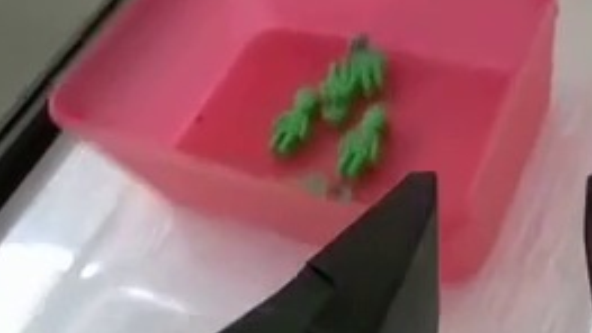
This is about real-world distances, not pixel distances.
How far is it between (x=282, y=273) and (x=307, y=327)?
250 millimetres

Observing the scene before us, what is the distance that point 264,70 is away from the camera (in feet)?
1.246

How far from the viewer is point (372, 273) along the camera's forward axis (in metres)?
0.074

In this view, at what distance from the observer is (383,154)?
32.4 cm

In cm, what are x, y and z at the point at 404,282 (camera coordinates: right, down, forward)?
(1.1, 1.1, 7.2)

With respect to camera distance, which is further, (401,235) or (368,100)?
(368,100)

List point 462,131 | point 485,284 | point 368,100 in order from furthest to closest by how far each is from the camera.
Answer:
point 368,100
point 462,131
point 485,284

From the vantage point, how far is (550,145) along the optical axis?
0.298 m

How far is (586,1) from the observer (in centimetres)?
33.4

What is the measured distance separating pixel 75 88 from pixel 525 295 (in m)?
0.199

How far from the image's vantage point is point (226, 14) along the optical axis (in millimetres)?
380

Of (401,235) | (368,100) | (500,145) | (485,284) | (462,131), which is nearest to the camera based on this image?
(401,235)

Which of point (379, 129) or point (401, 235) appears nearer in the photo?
point (401, 235)

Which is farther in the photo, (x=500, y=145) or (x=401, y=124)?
(x=401, y=124)

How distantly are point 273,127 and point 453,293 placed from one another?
11.5cm

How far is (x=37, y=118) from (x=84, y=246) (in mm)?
83

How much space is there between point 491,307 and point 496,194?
43 millimetres

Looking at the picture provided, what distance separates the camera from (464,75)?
0.332 m

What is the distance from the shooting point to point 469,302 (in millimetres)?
276

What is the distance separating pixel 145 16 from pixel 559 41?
0.192m

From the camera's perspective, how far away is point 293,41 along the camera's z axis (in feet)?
1.259

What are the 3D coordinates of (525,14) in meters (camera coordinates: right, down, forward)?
(0.096, -0.064, 0.293)

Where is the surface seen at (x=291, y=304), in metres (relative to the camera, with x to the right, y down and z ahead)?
(0.000, 0.012, 0.069)
